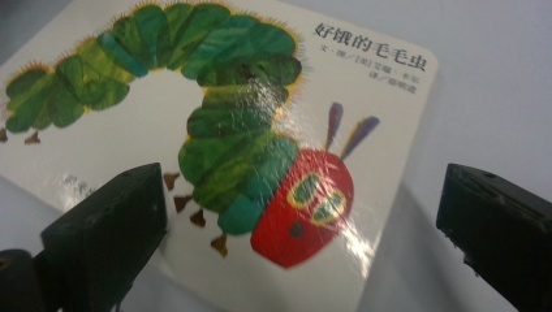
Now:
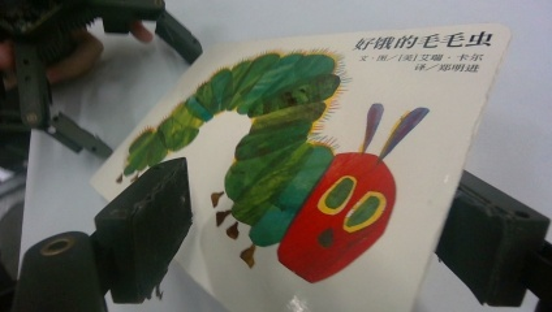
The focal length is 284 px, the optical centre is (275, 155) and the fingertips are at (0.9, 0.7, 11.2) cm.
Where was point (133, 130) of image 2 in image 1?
[8, 61]
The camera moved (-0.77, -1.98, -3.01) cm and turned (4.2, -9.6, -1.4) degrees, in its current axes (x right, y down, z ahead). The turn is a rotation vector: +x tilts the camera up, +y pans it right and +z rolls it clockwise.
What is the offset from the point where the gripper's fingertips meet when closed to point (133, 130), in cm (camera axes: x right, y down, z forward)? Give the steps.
Match in image 1: (8, 61)
Lens distortion: small
With the camera's turn undone = (8, 61) rotated by (-4.2, 9.6, 1.4) degrees = (92, 89)
Shift in x = 92 - 133 = -41 px
Pixels from centre = 92 - 275 = -183 px
Depth = (focal length · move right - pixels from centre · move ahead) / shift = (284 · (-0.77) - (-183) · (-3.01)) / (-41) = (-218.68 - 550.83) / (-41) = -769.51 / (-41) = 18.8 cm
Right of the camera = (x - centre x) · depth / focal length = (133 - 275) · 18.8 / 284 = -9.4 cm
Down from the camera = (y - centre y) · depth / focal length = (130 - 155) · 18.8 / 284 = -1.7 cm
Offset = (right, down, depth) - fingertips = (-9.4, -1.7, 18.8) - (0.9, 0.7, 11.2) = (-10.3, -2.4, 7.6) cm
Would closing now pinch that exact spot? no
